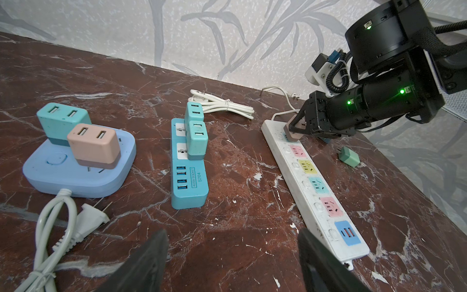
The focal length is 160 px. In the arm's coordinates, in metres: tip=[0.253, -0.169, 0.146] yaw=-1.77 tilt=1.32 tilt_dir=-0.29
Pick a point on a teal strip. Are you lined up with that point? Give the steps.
Teal strip: pixel (189, 182)
Where the gripper would land if lowered straight down: (189, 290)
Error right in the picture ≈ -0.026 m
Error up in the picture ≈ 0.108 m
Picture right, in the arm's axes = (cos(yaw), sin(yaw)) = (cos(-1.77), sin(-1.77)) = (-0.198, -0.980)
Picture up, in the arm's axes = (-sin(yaw), cos(yaw)) = (0.980, -0.198)
Move = error right × picture right + error up × picture up = -0.026 × (-0.198, -0.980) + 0.108 × (0.980, -0.198) = (0.111, 0.004) m
Goal = tip + move = (0.253, -0.169) + (0.111, 0.004) = (0.364, -0.165) m
Distance to move = √(0.111² + 0.004²) = 0.111 m
Lined up (within 0.02 m)? 0.111 ≥ 0.02, so no
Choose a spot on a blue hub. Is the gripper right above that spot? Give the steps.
Blue hub: pixel (50, 174)
Where the gripper would land if lowered straight down: (189, 290)
Error right in the picture ≈ -0.179 m
Error up in the picture ≈ 0.085 m
Picture right, in the arm's axes = (cos(yaw), sin(yaw)) = (cos(-1.77), sin(-1.77)) = (-0.198, -0.980)
Picture up, in the arm's axes = (-sin(yaw), cos(yaw)) = (0.980, -0.198)
Move = error right × picture right + error up × picture up = -0.179 × (-0.198, -0.980) + 0.085 × (0.980, -0.198) = (0.119, 0.159) m
Goal = tip + move = (0.253, -0.169) + (0.119, 0.159) = (0.372, -0.010) m
Distance to move = √(0.119² + 0.159²) = 0.199 m
Lined up (within 0.02 m)? 0.199 ≥ 0.02, so no
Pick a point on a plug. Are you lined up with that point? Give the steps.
Plug: pixel (295, 138)
Where the gripper would land if lowered straight down: (189, 290)
Error right in the picture ≈ 0.187 m
Error up in the picture ≈ 0.255 m
Picture right, in the arm's axes = (cos(yaw), sin(yaw)) = (cos(-1.77), sin(-1.77)) = (-0.198, -0.980)
Picture up, in the arm's axes = (-sin(yaw), cos(yaw)) = (0.980, -0.198)
Move = error right × picture right + error up × picture up = 0.187 × (-0.198, -0.980) + 0.255 × (0.980, -0.198) = (0.213, -0.234) m
Goal = tip + move = (0.253, -0.169) + (0.213, -0.234) = (0.466, -0.403) m
Distance to move = √(0.213² + (-0.234)²) = 0.316 m
Lined up (within 0.02 m)? 0.316 ≥ 0.02, so no
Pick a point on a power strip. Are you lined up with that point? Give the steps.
Power strip: pixel (315, 182)
Where the gripper would land if lowered straight down: (189, 290)
Error right in the picture ≈ 0.214 m
Error up in the picture ≈ 0.159 m
Picture right, in the arm's axes = (cos(yaw), sin(yaw)) = (cos(-1.77), sin(-1.77)) = (-0.198, -0.980)
Picture up, in the arm's axes = (-sin(yaw), cos(yaw)) = (0.980, -0.198)
Move = error right × picture right + error up × picture up = 0.214 × (-0.198, -0.980) + 0.159 × (0.980, -0.198) = (0.113, -0.241) m
Goal = tip + move = (0.253, -0.169) + (0.113, -0.241) = (0.366, -0.410) m
Distance to move = √(0.113² + (-0.241)²) = 0.266 m
Lined up (within 0.02 m)? 0.266 ≥ 0.02, so no
